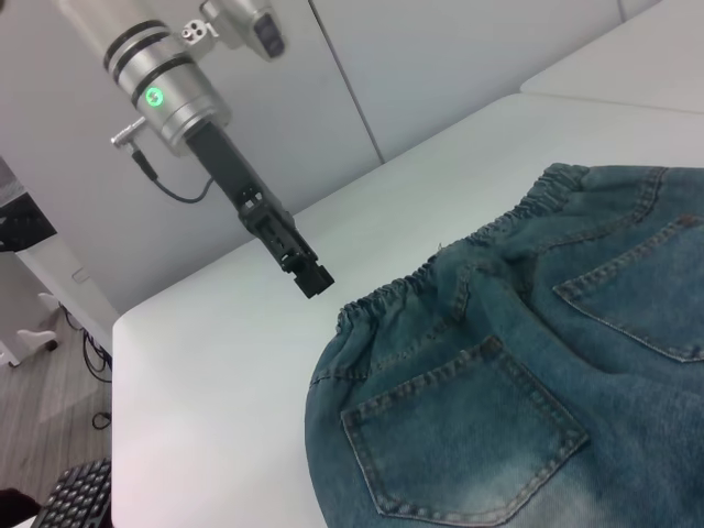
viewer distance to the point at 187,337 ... 66.1 cm
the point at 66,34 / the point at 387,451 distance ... 56.4 cm
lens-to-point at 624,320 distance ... 38.7 cm
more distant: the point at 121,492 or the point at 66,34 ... The point at 66,34
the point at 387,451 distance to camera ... 37.5 cm
